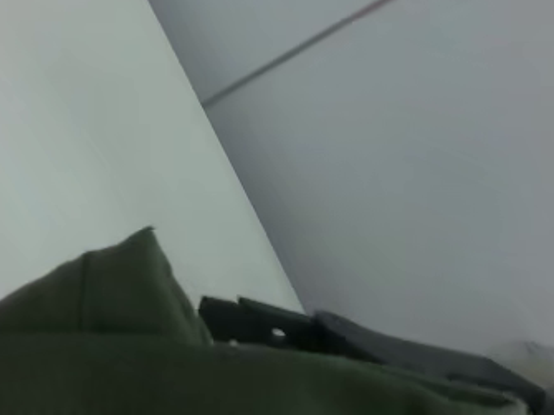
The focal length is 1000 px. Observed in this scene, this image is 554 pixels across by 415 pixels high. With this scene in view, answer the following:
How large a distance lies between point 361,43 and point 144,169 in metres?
0.214

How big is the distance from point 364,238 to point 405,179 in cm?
5.5

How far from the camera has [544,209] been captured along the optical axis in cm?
73.0

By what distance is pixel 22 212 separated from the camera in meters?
0.483

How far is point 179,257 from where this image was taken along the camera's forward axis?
0.609 m

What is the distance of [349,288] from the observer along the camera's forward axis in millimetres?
778

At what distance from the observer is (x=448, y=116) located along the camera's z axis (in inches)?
29.06

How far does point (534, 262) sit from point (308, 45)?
22.6 cm

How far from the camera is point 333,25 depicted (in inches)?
29.60

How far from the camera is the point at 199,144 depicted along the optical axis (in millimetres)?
713

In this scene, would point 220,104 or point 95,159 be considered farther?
point 220,104

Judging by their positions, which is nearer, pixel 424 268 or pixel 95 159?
pixel 95 159

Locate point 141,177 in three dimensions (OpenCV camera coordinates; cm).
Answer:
(-8.3, -1.8, 61.1)

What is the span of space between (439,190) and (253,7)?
19.5 cm

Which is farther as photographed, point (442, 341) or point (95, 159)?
point (442, 341)

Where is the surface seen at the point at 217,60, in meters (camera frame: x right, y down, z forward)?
(-0.046, -0.115, 0.784)

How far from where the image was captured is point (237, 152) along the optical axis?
2.598ft

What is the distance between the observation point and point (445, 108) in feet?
2.419

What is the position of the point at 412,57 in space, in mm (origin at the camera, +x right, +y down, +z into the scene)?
(96, -108, 738)

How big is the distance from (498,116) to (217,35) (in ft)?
0.714

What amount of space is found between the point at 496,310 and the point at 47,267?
0.385 m
